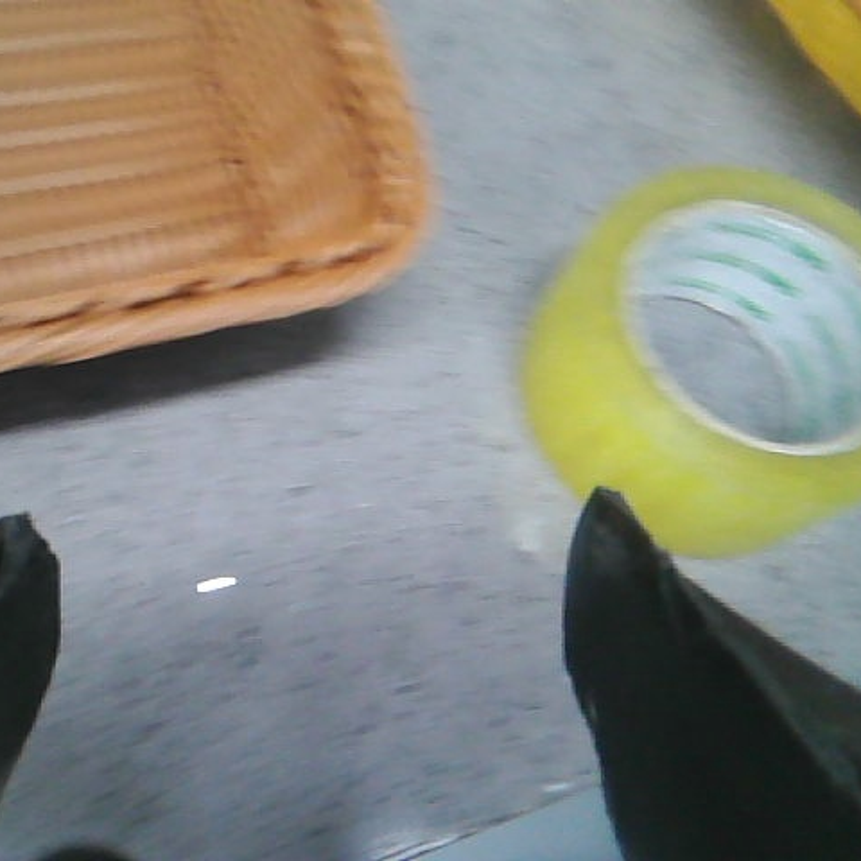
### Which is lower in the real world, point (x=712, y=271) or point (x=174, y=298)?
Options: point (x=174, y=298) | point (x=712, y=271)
point (x=712, y=271)

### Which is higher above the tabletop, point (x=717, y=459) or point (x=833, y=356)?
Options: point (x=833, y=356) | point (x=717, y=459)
point (x=717, y=459)

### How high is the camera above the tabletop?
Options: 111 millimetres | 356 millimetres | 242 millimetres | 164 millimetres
242 millimetres

